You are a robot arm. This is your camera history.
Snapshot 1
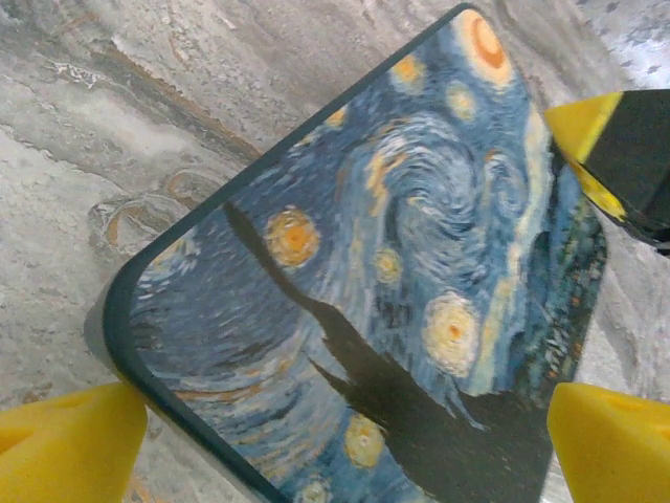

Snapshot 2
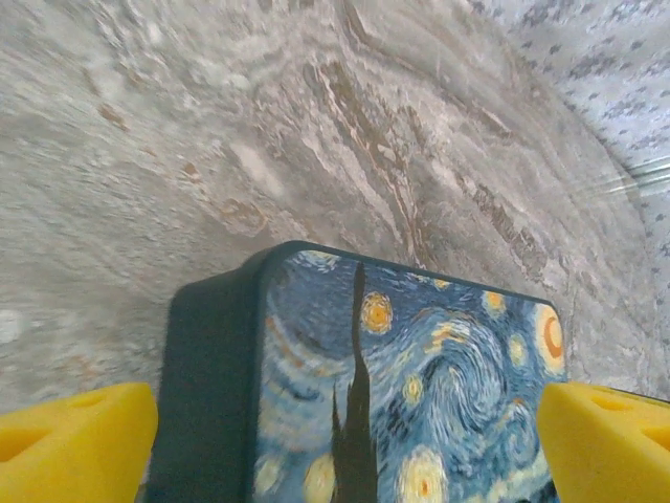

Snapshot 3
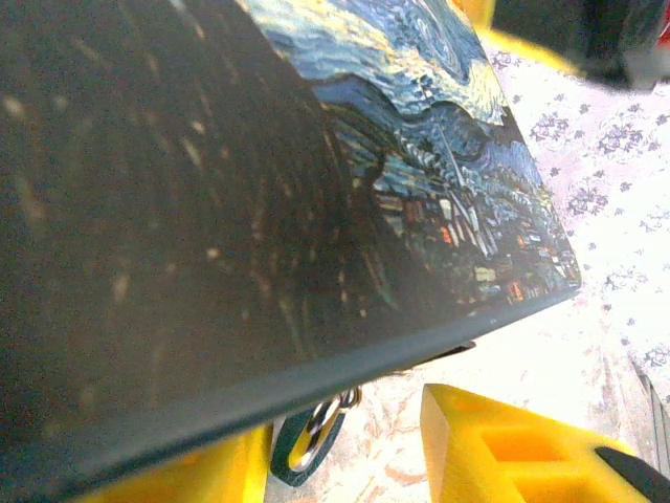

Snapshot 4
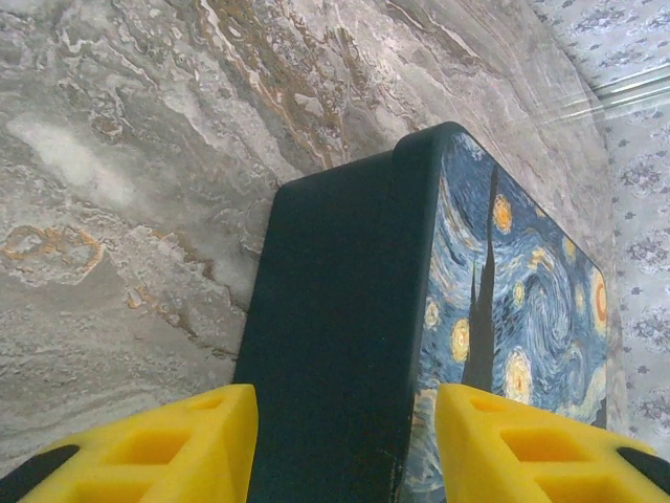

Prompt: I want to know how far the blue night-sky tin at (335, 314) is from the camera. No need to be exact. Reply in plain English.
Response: The blue night-sky tin at (335, 314) is at a depth of 114 mm.

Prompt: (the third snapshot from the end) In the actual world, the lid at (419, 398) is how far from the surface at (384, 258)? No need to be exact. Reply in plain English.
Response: Measured in 3D, the distance from the lid at (419, 398) to the surface at (384, 258) is 123 mm.

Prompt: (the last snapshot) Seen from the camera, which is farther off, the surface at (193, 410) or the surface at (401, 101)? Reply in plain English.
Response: Of the surface at (193, 410) and the surface at (401, 101), the one farther from the camera is the surface at (401, 101).

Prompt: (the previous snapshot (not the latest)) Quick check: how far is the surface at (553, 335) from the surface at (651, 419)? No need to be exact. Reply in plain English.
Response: The surface at (553, 335) and the surface at (651, 419) sit about 273 mm from each other.

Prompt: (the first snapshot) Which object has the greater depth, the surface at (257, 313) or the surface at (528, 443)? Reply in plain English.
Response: Of the surface at (257, 313) and the surface at (528, 443), the more distant from the viewpoint is the surface at (528, 443).

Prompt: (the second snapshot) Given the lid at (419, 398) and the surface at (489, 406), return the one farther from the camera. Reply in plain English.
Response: For the lid at (419, 398) versus the surface at (489, 406), the deeper object is the surface at (489, 406).

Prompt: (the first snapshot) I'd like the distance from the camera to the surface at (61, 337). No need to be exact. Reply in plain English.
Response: In camera coordinates, the surface at (61, 337) has a depth of 120 mm.

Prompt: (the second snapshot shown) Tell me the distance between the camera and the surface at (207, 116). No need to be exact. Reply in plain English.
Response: From the look of it, the surface at (207, 116) is 186 mm from the camera.

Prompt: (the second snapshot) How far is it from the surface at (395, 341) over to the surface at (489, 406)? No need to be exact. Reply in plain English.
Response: The Euclidean distance from the surface at (395, 341) to the surface at (489, 406) measures 56 mm.

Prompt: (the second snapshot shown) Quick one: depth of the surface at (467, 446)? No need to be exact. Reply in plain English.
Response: From where the picture was taken, the surface at (467, 446) is about 141 mm away.

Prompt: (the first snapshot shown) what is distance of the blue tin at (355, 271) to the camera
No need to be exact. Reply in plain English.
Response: Along the camera's viewing axis, the blue tin at (355, 271) is 96 mm out.

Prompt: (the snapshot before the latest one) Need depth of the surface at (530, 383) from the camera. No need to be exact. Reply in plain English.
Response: The distance between the lens and the surface at (530, 383) is 254 mm.

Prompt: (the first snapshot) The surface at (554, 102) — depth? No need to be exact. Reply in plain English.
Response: Seen from the camera, the surface at (554, 102) lies at a depth of 369 mm.

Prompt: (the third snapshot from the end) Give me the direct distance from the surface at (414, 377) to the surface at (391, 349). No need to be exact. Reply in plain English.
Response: Straight-line distance, the surface at (414, 377) to the surface at (391, 349): 13 mm.

